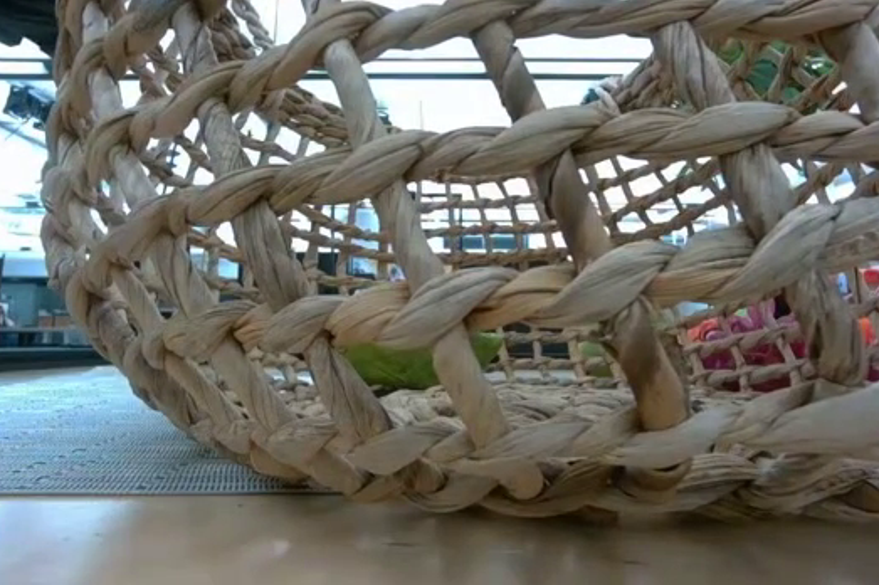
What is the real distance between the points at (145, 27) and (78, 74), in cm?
10.6
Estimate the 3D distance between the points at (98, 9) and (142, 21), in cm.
2.3
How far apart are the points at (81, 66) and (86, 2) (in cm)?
11.5
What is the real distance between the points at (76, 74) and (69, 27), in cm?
8.9
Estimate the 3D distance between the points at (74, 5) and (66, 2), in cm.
0.5
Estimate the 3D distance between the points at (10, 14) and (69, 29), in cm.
2.8
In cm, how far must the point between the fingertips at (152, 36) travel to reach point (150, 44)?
0.7
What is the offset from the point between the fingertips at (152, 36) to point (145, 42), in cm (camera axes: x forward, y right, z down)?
0.5, -0.7, 0.2
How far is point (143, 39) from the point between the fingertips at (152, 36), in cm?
0.9
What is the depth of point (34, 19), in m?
0.31
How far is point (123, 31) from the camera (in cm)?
32.7
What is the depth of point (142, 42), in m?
0.34
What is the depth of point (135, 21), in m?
0.33
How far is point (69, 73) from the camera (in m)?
0.39
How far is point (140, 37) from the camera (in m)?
0.33
